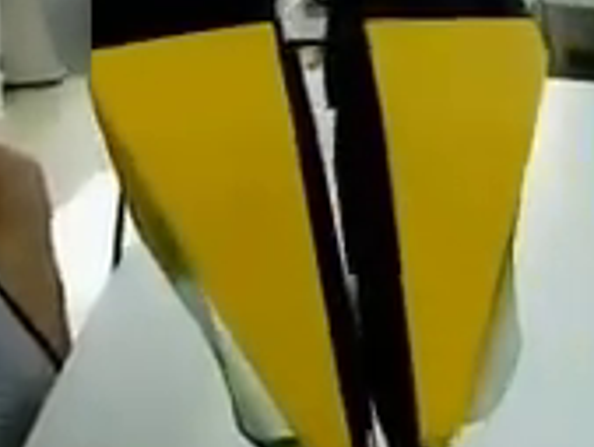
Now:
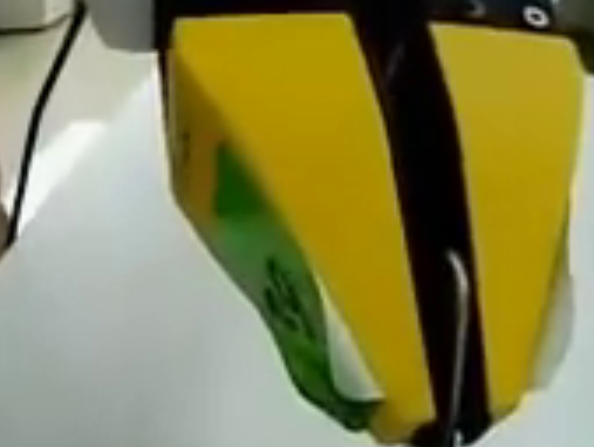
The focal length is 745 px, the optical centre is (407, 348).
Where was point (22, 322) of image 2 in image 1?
[158, 303]
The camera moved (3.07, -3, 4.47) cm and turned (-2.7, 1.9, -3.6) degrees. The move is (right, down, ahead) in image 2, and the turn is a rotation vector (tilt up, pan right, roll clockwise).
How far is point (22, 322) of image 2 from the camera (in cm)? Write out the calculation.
Same point in image 1: (158, 303)
Lens distortion: too large to triangulate
Depth ≈ 25.2 cm
